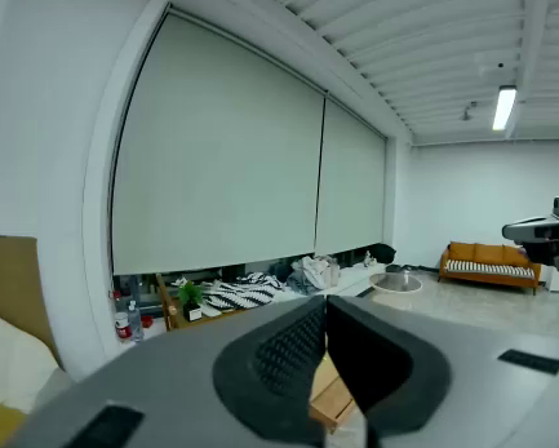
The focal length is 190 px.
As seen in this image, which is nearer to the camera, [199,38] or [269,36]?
[199,38]

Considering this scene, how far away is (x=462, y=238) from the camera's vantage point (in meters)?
2.666

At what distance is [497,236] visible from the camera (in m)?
2.155

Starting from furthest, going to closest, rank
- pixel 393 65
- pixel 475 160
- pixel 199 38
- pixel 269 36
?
pixel 475 160, pixel 393 65, pixel 269 36, pixel 199 38

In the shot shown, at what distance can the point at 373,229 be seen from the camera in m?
2.893

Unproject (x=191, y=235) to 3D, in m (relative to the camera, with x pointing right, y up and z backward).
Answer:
(-0.614, -0.087, -1.374)

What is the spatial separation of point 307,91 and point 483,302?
3.584 meters

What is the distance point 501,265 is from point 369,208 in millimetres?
2571

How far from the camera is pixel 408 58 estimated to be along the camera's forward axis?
1374 millimetres

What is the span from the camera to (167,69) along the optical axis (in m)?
1.092

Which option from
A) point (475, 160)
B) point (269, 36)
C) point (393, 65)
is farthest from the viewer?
point (475, 160)

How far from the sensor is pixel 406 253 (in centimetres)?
344.2

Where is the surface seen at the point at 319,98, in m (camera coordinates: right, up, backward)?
(0.407, 1.437, -1.941)

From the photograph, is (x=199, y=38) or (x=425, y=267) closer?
(x=199, y=38)

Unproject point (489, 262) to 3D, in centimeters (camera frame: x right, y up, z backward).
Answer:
(343.9, -79.1, -211.2)

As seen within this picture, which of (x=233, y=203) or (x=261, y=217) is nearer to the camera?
(x=233, y=203)

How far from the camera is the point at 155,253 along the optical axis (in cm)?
124.6

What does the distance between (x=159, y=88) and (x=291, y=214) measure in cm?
147.7

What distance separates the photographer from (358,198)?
254.1 cm

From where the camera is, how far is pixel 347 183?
2378 mm

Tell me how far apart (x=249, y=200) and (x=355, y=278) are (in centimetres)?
165.4

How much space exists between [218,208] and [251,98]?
3.126 feet

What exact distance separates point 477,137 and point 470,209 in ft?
4.697
